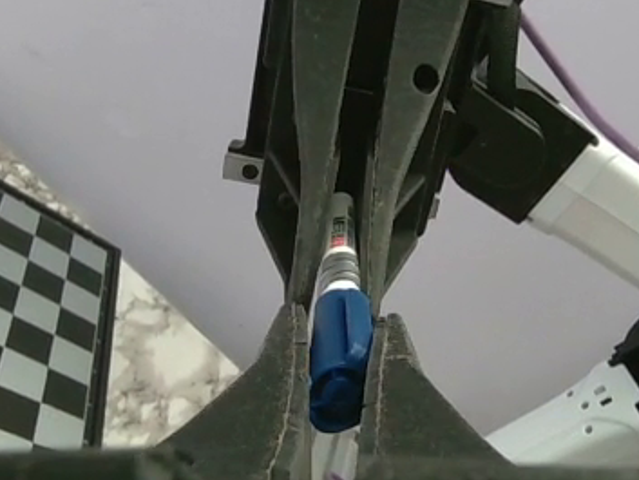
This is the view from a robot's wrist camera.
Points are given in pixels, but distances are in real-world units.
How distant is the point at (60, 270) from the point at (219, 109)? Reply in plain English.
The actual distance between the point at (219, 109) and the point at (60, 270) is close to 23.3 centimetres.
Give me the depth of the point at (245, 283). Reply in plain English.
The distance between the camera and the point at (245, 283) comes out to 80.9 centimetres.
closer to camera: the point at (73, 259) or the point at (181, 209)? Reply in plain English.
From the camera's viewpoint, the closer of the point at (73, 259) and the point at (181, 209) is the point at (73, 259).
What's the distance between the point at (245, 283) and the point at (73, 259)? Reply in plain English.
The 3D distance between the point at (245, 283) and the point at (73, 259) comes to 20.4 centimetres.
